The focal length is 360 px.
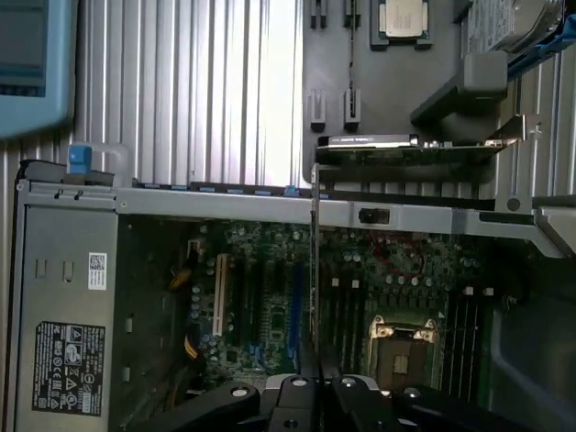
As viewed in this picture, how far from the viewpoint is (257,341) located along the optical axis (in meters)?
0.388

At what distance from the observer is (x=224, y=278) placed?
37.7cm

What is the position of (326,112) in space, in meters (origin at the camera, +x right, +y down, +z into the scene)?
(0.042, -0.113, 0.394)

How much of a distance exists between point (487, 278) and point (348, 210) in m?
0.233

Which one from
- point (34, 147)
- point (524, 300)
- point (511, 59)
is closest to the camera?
point (511, 59)

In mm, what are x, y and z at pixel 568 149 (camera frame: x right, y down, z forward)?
(304, -72, 389)

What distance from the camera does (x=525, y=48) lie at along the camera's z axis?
10.82 inches

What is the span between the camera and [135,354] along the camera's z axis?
28.4 cm

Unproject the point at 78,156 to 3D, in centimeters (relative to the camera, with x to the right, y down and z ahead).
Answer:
(-14.6, -4.2, 24.9)

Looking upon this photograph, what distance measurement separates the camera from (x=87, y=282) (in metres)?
0.248

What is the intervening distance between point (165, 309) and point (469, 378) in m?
0.321

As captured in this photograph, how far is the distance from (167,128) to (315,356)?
349 mm

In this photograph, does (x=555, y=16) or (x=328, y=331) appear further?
(x=328, y=331)

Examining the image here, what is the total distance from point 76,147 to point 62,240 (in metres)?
0.066

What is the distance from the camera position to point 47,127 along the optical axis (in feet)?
1.261

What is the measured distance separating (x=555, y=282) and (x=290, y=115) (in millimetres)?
293

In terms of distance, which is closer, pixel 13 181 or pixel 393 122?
pixel 393 122

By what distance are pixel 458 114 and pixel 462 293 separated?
7.49 inches

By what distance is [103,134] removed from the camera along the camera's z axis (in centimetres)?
41.4

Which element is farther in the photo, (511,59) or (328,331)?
(328,331)

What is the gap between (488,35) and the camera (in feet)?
1.057

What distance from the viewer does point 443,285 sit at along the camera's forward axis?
379mm

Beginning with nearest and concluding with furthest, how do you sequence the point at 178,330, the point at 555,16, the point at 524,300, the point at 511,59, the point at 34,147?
the point at 555,16 < the point at 511,59 < the point at 524,300 < the point at 178,330 < the point at 34,147
